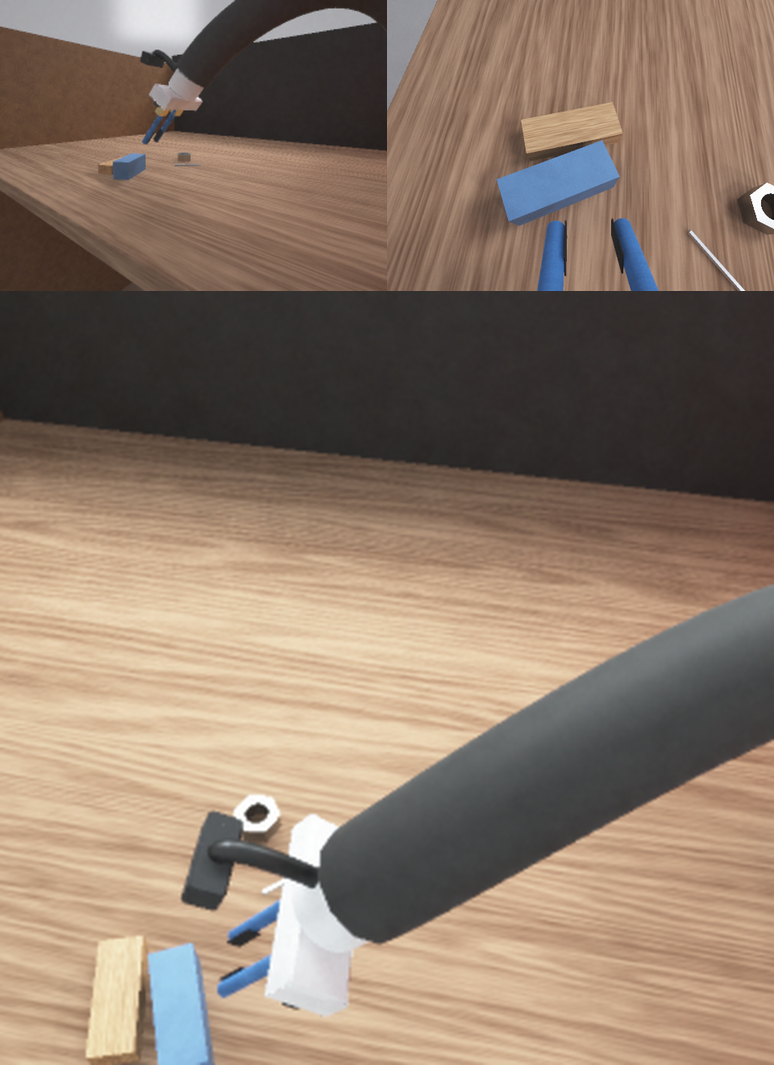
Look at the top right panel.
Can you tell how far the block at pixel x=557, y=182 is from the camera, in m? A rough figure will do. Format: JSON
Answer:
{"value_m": 0.21}
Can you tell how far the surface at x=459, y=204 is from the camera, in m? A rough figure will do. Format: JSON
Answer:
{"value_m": 0.24}
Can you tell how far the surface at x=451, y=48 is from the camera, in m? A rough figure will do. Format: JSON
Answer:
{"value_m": 0.31}
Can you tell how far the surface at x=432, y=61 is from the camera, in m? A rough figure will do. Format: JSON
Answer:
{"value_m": 0.30}
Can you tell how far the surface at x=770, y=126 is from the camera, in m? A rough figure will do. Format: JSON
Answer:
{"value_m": 0.28}
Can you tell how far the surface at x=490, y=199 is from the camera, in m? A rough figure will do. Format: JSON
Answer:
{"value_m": 0.24}
